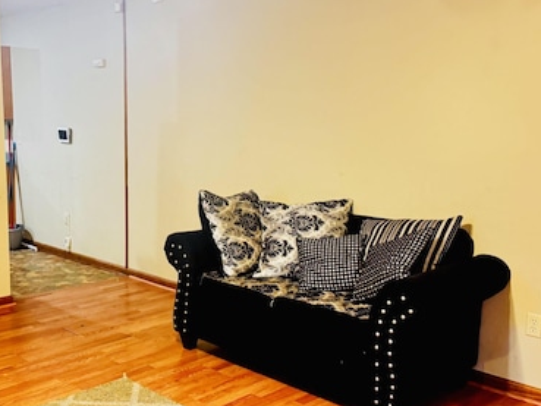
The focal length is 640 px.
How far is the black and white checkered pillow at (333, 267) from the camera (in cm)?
328.9
